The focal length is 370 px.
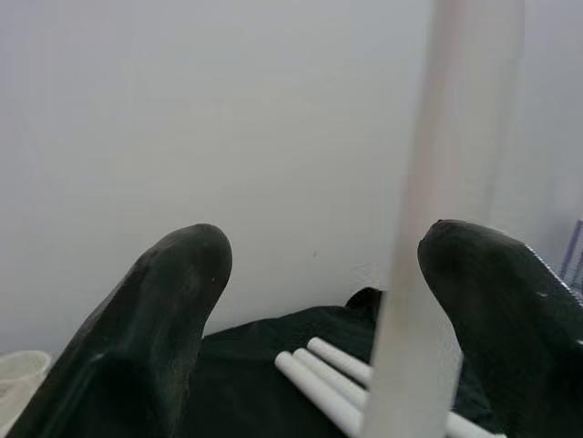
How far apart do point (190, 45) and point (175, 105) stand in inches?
3.15

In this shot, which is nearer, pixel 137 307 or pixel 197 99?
pixel 137 307

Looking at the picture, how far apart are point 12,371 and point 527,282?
548mm

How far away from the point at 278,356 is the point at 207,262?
51.1 cm

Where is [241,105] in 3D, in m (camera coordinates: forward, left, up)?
(0.544, 0.079, 0.167)

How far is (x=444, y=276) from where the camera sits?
89 millimetres

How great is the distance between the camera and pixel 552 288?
0.064m

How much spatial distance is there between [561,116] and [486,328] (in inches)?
40.82

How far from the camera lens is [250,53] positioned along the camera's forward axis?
20.77 inches

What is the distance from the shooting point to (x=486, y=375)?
0.072 meters

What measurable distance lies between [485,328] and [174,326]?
0.195 feet

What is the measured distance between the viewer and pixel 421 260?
0.343 feet

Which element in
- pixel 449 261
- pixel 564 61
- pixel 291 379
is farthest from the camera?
pixel 564 61

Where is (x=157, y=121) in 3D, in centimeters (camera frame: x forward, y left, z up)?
(48.3, 18.1, 12.7)

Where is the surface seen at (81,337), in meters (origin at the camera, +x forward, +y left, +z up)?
(0.059, 0.035, -0.019)

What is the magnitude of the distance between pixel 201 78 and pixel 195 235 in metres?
0.469

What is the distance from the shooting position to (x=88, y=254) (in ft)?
1.549

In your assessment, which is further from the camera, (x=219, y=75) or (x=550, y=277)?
(x=219, y=75)

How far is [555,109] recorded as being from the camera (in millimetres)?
851

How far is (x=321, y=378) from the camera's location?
1.654 feet

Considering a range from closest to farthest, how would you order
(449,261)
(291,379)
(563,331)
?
(563,331)
(449,261)
(291,379)

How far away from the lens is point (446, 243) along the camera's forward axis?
3.56 inches
